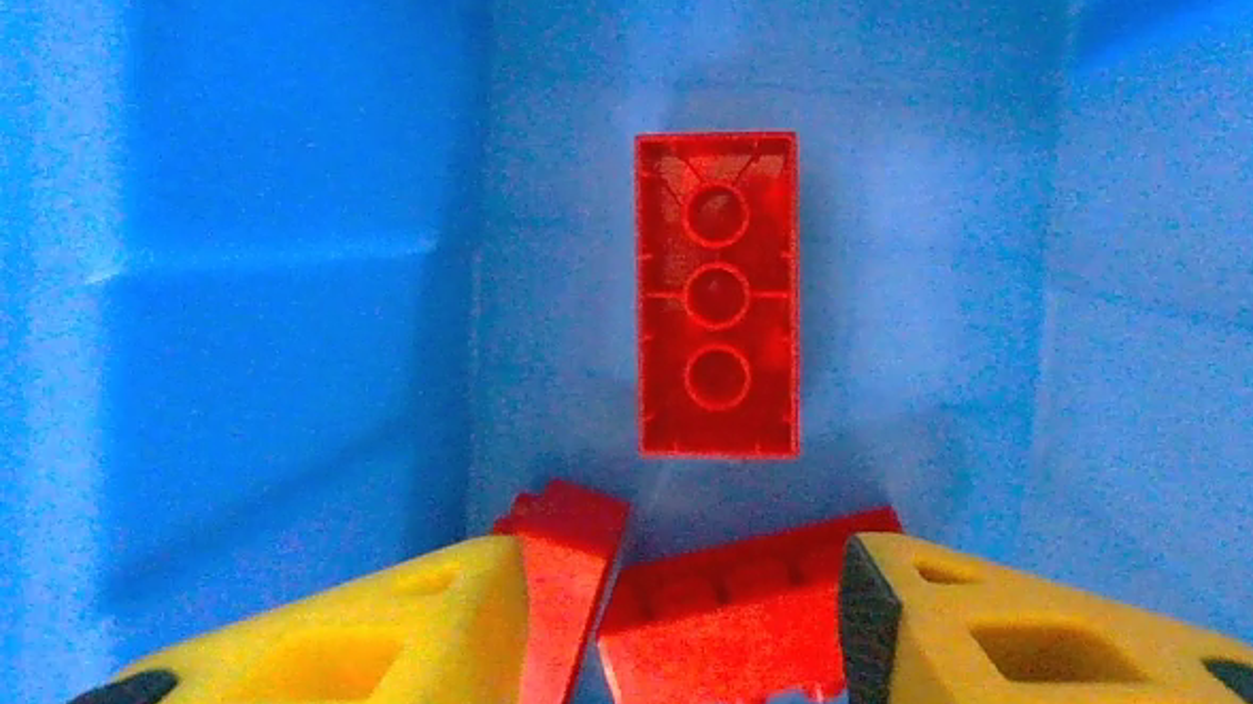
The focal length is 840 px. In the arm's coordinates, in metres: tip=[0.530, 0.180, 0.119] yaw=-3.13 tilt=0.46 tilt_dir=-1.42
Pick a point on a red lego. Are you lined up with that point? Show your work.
Red lego: pixel (715, 194)
Where the gripper would land: (709, 441)
Error right in the image: about 0.002 m
Error up in the image: about 0.049 m
Image right, in the arm's axes = (cos(yaw), sin(yaw)) = (cos(-3.13), sin(-3.13)) = (-1.000, -0.012)
Image up, in the arm's axes = (-sin(yaw), cos(yaw)) = (0.012, -1.000)
Move = error right * image right + error up * image up = 0.002 * (-1.000, -0.012) + 0.049 * (0.012, -1.000) = (-0.001, -0.049) m
Target = tip + move = (0.530, 0.180) + (-0.001, -0.049) = (0.529, 0.131) m
Length of the move = sqrt((-0.001)^2 + (-0.049)^2) = 0.049 m
Lined up (within 0.02 m)? 0.049 >= 0.02, so no
